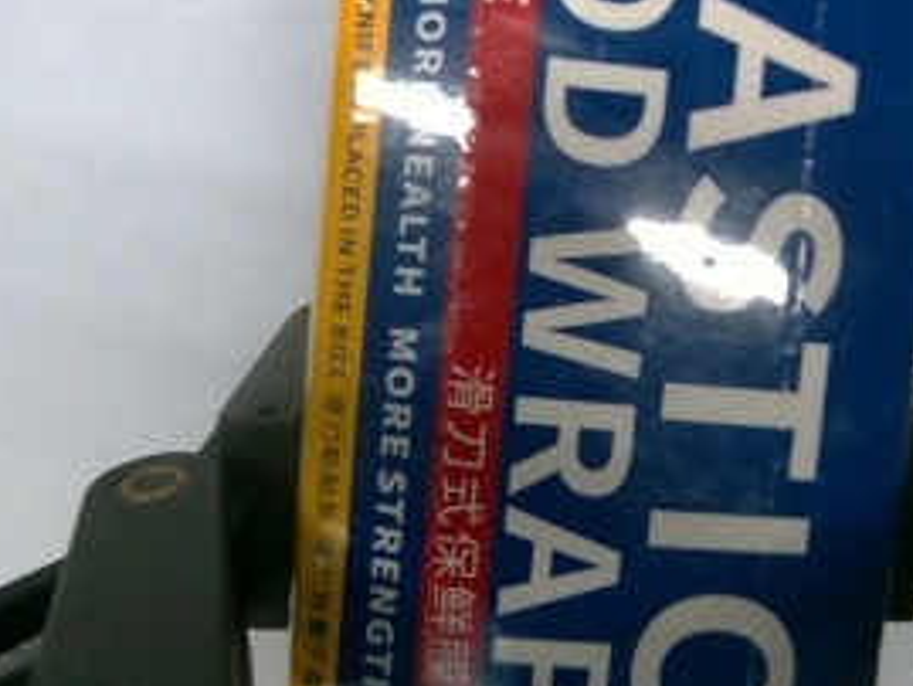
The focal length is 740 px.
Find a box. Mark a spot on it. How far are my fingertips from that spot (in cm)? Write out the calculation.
Where the fingertips would meet: at (573, 365), depth ≈ 11.2 cm
Box: at (639, 110), depth ≈ 6.9 cm
Forward = object depth - fingertip depth = 6.9 - 11.2 = -4.3 cm
Right of the fingertips ≈ 0.3 cm
Down from the fingertips ≈ -2.6 cm
Distance = √(forward² + right² + down²) = √((-4.3)² + 0.3² + (-2.6)²) = 5.0 cm
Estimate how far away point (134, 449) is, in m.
0.122
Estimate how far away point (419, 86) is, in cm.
7.0
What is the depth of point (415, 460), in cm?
7.0
